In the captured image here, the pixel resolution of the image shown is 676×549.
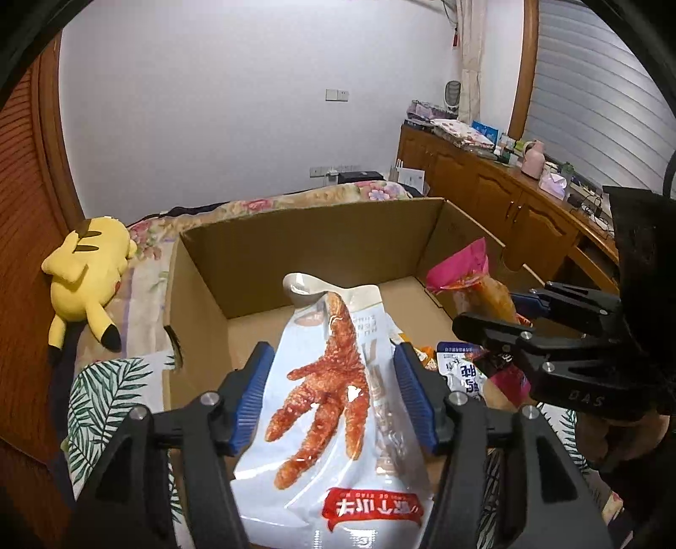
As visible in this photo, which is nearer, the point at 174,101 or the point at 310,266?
the point at 310,266

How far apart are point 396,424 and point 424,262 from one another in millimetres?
283

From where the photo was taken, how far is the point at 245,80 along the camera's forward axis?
1.20m

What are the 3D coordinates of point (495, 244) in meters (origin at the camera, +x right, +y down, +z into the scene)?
(0.173, -0.039, 0.241)

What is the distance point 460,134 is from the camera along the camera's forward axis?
1340 mm

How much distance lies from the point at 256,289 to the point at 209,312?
0.205ft

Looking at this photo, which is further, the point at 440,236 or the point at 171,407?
the point at 440,236

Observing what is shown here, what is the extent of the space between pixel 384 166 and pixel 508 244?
127.6cm

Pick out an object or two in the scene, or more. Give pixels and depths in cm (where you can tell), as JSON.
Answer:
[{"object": "yellow plush toy", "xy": [85, 270]}, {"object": "wooden cabinet", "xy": [507, 199], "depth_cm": 117.8}, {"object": "open cardboard box", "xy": [313, 220], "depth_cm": 25.0}]

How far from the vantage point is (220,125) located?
53.02 inches

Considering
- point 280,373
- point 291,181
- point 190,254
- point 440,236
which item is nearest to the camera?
point 280,373

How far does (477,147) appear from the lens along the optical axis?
1.32m

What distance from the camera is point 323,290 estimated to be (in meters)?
0.15

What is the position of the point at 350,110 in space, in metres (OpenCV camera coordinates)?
(0.105, -1.261, 1.620)

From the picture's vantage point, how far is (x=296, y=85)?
1354 mm

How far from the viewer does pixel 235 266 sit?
0.808 feet

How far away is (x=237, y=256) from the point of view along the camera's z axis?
241 millimetres

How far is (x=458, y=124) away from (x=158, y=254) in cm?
192.6
